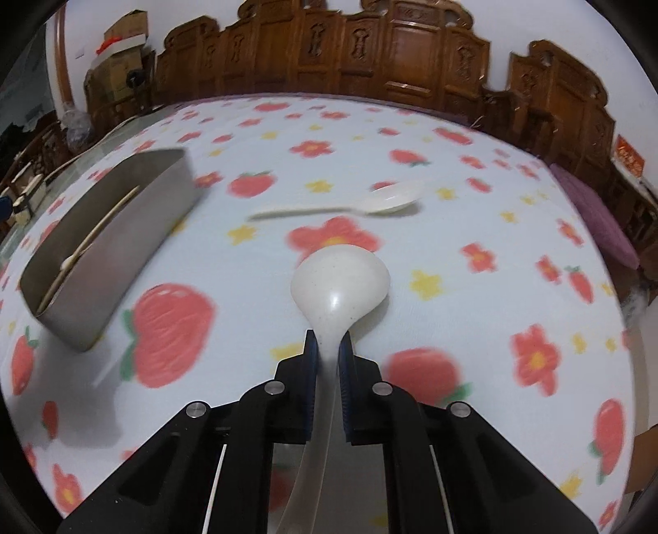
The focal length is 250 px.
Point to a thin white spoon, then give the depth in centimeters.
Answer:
(370, 203), 21.6 centimeters

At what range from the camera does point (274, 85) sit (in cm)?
101.9

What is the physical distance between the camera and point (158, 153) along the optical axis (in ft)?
0.684

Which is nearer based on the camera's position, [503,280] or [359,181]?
[503,280]

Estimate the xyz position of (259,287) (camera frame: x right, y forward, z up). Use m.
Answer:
(-0.045, 0.166, -0.007)

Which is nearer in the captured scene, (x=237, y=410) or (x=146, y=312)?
(x=237, y=410)

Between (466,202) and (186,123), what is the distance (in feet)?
1.914

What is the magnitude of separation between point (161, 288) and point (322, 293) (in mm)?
128

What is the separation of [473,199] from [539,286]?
0.125 m

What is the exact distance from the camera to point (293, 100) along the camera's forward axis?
485 millimetres

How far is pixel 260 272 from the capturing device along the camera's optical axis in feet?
0.568

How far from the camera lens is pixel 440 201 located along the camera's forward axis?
235mm

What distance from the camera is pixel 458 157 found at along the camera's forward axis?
0.314 m

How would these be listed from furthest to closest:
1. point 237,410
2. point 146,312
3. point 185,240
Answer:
point 185,240, point 146,312, point 237,410

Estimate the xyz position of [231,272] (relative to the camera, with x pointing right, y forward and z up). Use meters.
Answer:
(-0.069, 0.173, 0.004)

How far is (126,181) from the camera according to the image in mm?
221

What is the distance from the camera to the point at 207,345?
0.139m

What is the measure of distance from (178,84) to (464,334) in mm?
1998
